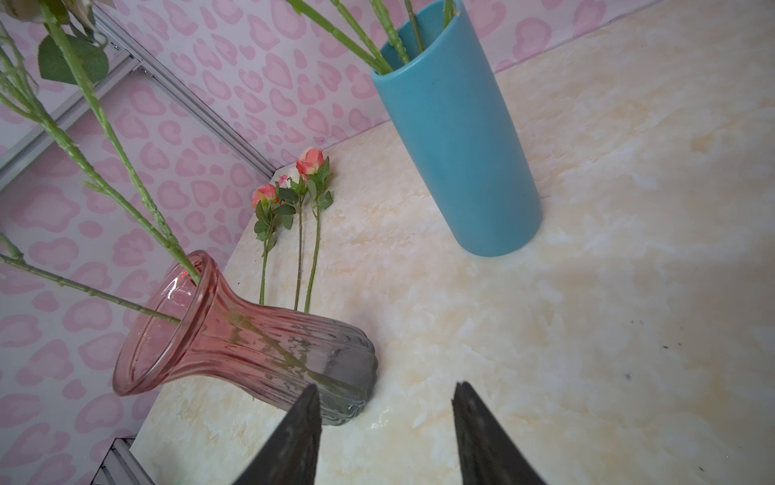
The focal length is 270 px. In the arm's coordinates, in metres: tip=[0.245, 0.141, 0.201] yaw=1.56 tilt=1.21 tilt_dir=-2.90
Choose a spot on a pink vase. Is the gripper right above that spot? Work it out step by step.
Pink vase: at (270, 349)
Going straight down, the gripper lands at: (514, 439)
Error right in the picture: about -0.154 m
Error up in the picture: about 0.060 m
Picture right, in the arm's axes = (cos(yaw), sin(yaw)) = (cos(1.56), sin(1.56)) = (0.011, 1.000)
Picture up, in the arm's axes = (-sin(yaw), cos(yaw)) = (-1.000, 0.011)
Move = error right * picture right + error up * picture up = -0.154 * (0.011, 1.000) + 0.060 * (-1.000, 0.011) = (-0.062, -0.153) m
Target = tip + move = (0.245, 0.141) + (-0.062, -0.153) = (0.183, -0.012) m
Distance to move = sqrt((-0.062)^2 + (-0.153)^2) = 0.165 m
Lined up (within 0.02 m)? 0.165 >= 0.02, so no
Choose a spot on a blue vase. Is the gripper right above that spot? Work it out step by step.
Blue vase: at (442, 98)
Going straight down, the gripper lands at: (514, 439)
Error right in the picture: about 0.045 m, ignoring height (the point only appears left of the landing spot because of the viewpoint)
Error up in the picture: about 0.161 m
Picture right, in the arm's axes = (cos(yaw), sin(yaw)) = (cos(1.56), sin(1.56)) = (0.011, 1.000)
Picture up, in the arm's axes = (-sin(yaw), cos(yaw)) = (-1.000, 0.011)
Move = error right * picture right + error up * picture up = 0.045 * (0.011, 1.000) + 0.161 * (-1.000, 0.011) = (-0.161, 0.047) m
Target = tip + move = (0.245, 0.141) + (-0.161, 0.047) = (0.084, 0.188) m
Distance to move = sqrt((-0.161)^2 + 0.047^2) = 0.168 m
Lined up (within 0.02 m)? 0.168 >= 0.02, so no
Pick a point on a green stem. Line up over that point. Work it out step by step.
Green stem: at (383, 15)
Going straight down, the gripper lands at: (514, 439)
Error right in the picture: about 0.028 m, ignoring height (the point only appears left of the landing spot because of the viewpoint)
Error up in the picture: about 0.223 m
Picture right, in the arm's axes = (cos(yaw), sin(yaw)) = (cos(1.56), sin(1.56)) = (0.011, 1.000)
Picture up, in the arm's axes = (-sin(yaw), cos(yaw)) = (-1.000, 0.011)
Move = error right * picture right + error up * picture up = 0.028 * (0.011, 1.000) + 0.223 * (-1.000, 0.011) = (-0.223, 0.030) m
Target = tip + move = (0.245, 0.141) + (-0.223, 0.030) = (0.022, 0.171) m
Distance to move = sqrt((-0.223)^2 + 0.030^2) = 0.225 m
Lined up already (within 0.02 m)? 0.225 >= 0.02, so no
